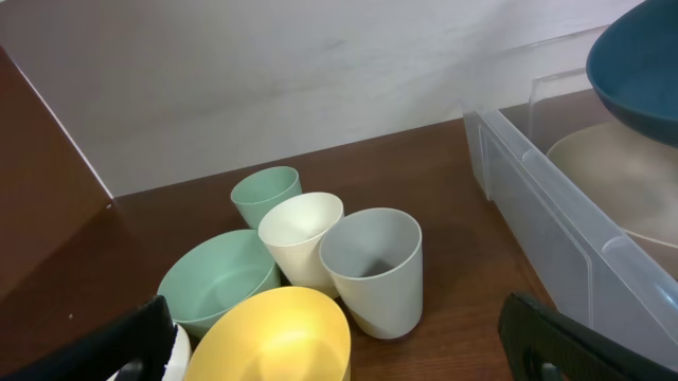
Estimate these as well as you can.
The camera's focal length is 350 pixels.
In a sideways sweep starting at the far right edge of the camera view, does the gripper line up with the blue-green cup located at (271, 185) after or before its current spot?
after
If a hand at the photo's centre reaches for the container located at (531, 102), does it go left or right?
right
